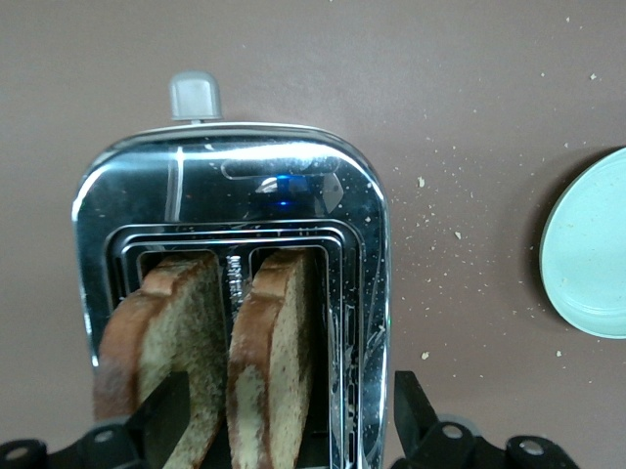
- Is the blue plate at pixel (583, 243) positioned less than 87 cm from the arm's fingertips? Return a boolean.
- True
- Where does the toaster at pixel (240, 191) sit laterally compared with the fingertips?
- 2 cm left.
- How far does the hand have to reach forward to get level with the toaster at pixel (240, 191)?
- 1 cm.
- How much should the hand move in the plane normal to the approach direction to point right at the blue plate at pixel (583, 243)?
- 28 cm right, 4 cm up.
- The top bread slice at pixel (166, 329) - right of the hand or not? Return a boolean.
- False
